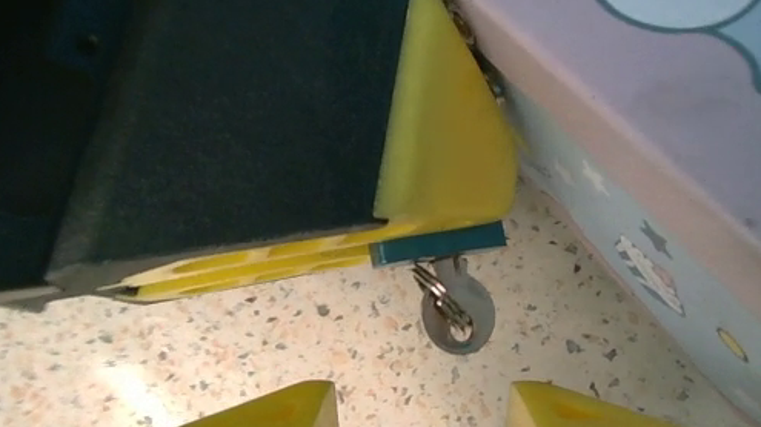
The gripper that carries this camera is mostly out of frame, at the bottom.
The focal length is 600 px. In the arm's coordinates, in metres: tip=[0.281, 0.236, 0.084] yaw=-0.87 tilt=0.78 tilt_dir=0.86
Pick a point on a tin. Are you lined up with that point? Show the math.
Tin: at (657, 43)
Where the gripper would land, going straight down: (462, 396)
Offset right in the picture: about 0.034 m
Offset up in the picture: about 0.046 m
Picture right, in the arm's axes = (cos(yaw), sin(yaw)) = (cos(-0.87), sin(-0.87)) = (0.645, -0.764)
Picture up, in the arm's axes = (-sin(yaw), cos(yaw)) = (0.764, 0.645)
Move = offset right * picture right + offset up * picture up = 0.034 * (0.645, -0.764) + 0.046 * (0.764, 0.645) = (0.057, 0.004) m
Goal = tip + move = (0.281, 0.236) + (0.057, 0.004) = (0.338, 0.240) m
Length of the move = sqrt(0.057^2 + 0.004^2) = 0.057 m
Lined up (within 0.02 m)? 0.057 >= 0.02, so no
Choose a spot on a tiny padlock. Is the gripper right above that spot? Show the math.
Tiny padlock: at (441, 244)
Where the gripper would land, going straight down: (462, 396)
Offset right in the picture: about 0.004 m
Offset up in the picture: about 0.027 m
Picture right, in the arm's axes = (cos(yaw), sin(yaw)) = (cos(-0.87), sin(-0.87)) = (0.645, -0.764)
Picture up, in the arm's axes = (-sin(yaw), cos(yaw)) = (0.764, 0.645)
Move = offset right * picture right + offset up * picture up = 0.004 * (0.645, -0.764) + 0.027 * (0.764, 0.645) = (0.023, 0.014) m
Goal = tip + move = (0.281, 0.236) + (0.023, 0.014) = (0.304, 0.250) m
Length of the move = sqrt(0.023^2 + 0.014^2) = 0.027 m
Lined up (within 0.02 m)? 0.027 >= 0.02, so no
